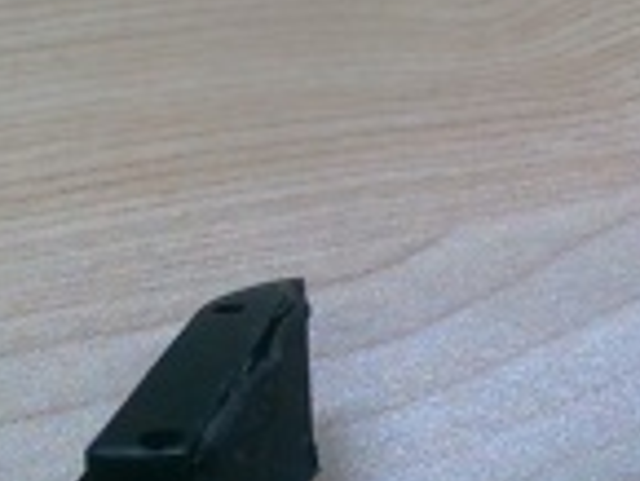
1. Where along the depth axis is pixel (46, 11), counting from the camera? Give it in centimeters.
about 15.6 cm
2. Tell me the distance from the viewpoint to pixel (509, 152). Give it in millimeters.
about 131 mm
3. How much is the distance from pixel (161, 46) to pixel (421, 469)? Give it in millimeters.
about 77 mm
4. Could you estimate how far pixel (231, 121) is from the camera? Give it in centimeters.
about 13.9 cm
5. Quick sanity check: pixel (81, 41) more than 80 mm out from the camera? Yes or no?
yes
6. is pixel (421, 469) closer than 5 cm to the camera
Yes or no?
no
